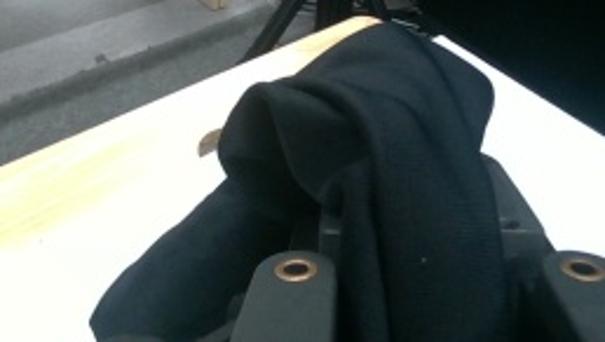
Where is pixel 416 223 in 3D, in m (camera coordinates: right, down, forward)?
(0.017, 0.008, 0.076)

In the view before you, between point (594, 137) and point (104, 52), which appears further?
point (104, 52)

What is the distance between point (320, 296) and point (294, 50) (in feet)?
1.556

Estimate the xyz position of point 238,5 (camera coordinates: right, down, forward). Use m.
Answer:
(-0.209, -0.551, 1.717)

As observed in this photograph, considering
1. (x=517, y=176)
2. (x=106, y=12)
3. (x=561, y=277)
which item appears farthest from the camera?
(x=106, y=12)

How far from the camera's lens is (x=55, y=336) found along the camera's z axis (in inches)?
11.72

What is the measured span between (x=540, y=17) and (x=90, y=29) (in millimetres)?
1275

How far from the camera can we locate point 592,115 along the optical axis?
3.547 ft

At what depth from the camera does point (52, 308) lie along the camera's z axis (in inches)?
12.12

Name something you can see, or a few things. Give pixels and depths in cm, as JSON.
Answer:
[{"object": "black cloth", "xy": [397, 158], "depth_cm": 8.1}]

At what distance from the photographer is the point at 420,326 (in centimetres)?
7.1

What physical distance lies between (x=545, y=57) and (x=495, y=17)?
0.169 metres

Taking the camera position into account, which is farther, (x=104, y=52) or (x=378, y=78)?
(x=104, y=52)

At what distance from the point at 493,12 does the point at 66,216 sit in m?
1.149

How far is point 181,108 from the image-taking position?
1.492ft

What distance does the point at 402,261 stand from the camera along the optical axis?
0.244ft

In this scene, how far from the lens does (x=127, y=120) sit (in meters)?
0.441

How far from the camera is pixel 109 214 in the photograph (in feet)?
1.158
